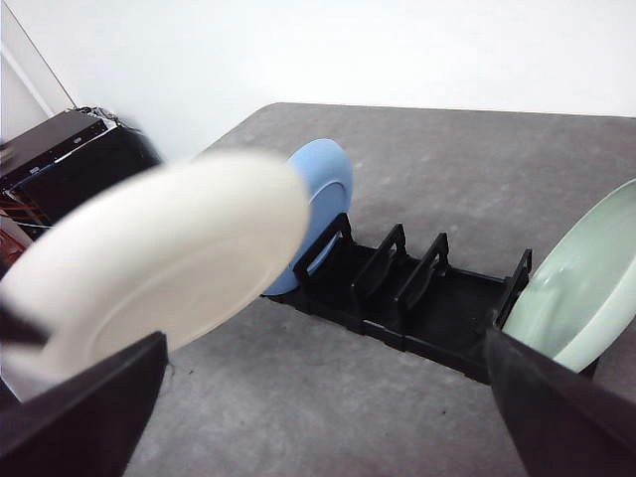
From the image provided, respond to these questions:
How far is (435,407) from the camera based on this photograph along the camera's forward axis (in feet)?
1.361

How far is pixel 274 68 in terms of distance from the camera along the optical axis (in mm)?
1036

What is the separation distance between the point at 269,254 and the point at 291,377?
0.190m

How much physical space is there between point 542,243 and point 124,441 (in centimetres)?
52.0

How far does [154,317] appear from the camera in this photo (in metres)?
0.316

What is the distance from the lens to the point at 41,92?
2.008 metres

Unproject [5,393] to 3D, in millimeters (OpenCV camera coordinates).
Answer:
(-438, 213, 612)

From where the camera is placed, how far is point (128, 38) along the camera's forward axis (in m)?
1.336

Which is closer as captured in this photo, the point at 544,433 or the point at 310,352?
the point at 544,433

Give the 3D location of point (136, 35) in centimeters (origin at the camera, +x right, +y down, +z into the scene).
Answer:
(-54.5, -58.0, 129.7)

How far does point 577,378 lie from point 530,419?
0.045ft

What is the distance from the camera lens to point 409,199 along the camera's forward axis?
0.660 meters

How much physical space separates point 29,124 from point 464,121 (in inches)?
80.76

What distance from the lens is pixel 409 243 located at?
23.24 inches

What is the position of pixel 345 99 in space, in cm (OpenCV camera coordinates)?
(4.0, -29.5, 96.6)

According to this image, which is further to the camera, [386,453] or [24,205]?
[24,205]

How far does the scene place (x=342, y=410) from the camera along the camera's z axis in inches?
17.32

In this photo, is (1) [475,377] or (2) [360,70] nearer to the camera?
(1) [475,377]

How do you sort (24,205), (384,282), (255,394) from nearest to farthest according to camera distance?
(255,394) → (384,282) → (24,205)

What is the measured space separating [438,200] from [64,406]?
1.979 feet

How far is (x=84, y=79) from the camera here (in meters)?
1.730

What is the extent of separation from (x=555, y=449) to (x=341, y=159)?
44.3 cm

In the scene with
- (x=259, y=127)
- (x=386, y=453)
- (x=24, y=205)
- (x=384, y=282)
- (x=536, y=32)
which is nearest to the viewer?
(x=386, y=453)
